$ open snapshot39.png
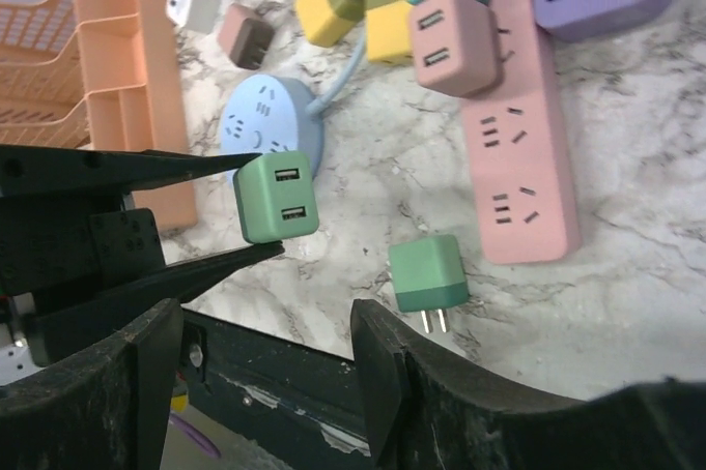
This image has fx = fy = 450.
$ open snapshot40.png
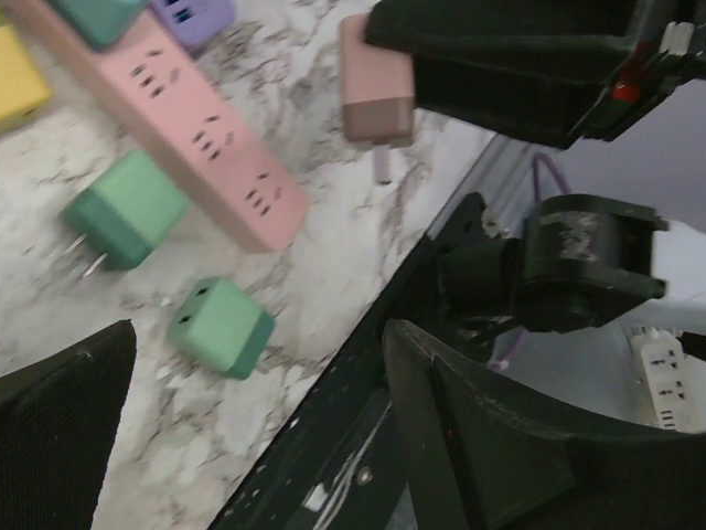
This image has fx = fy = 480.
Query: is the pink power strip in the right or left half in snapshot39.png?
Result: right
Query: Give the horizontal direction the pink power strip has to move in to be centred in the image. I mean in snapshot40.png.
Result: right
